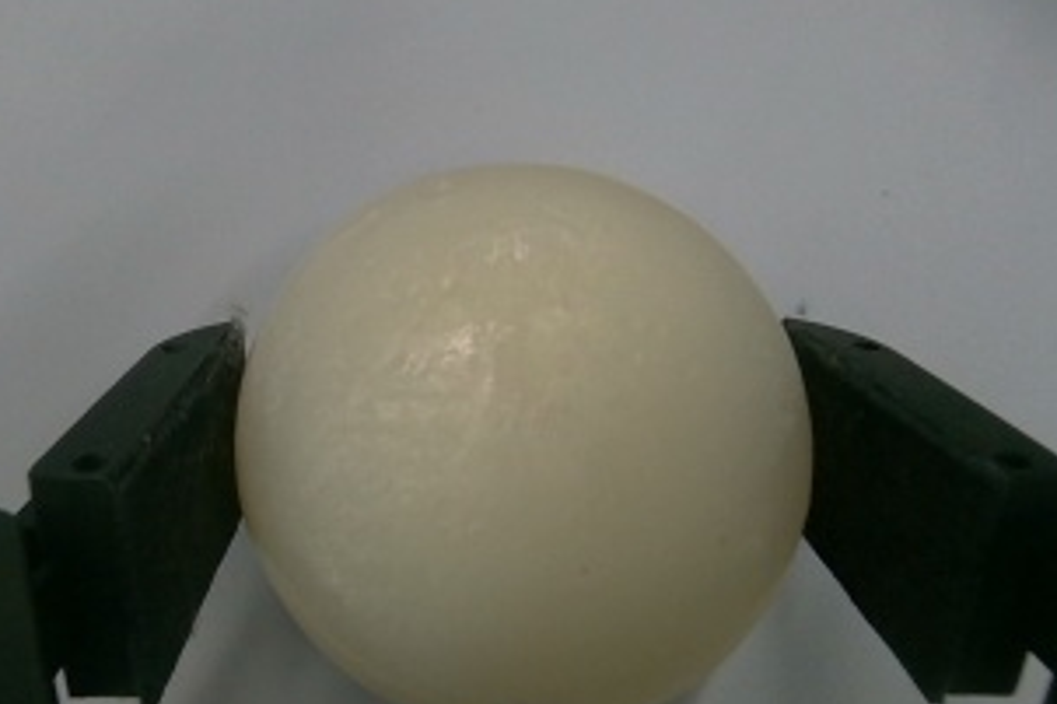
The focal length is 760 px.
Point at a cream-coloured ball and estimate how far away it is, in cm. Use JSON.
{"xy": [526, 439], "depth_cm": 7.1}
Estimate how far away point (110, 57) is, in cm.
14.3
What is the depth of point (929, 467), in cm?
7.1
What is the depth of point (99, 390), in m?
0.120
